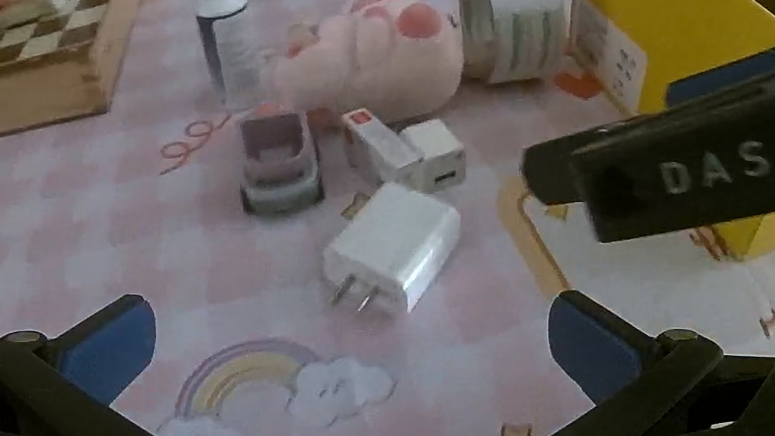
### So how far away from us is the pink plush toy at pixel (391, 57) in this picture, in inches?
Looks like 12.9 in.

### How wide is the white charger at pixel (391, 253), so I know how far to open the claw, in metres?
Around 0.044 m, I'd say.

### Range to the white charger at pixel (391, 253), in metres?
Roughly 0.257 m.

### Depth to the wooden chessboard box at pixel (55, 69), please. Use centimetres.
The camera is 37.7 cm from the wooden chessboard box at pixel (55, 69).

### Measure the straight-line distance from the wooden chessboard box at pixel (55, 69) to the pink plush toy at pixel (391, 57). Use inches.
My estimate is 9.0 in.

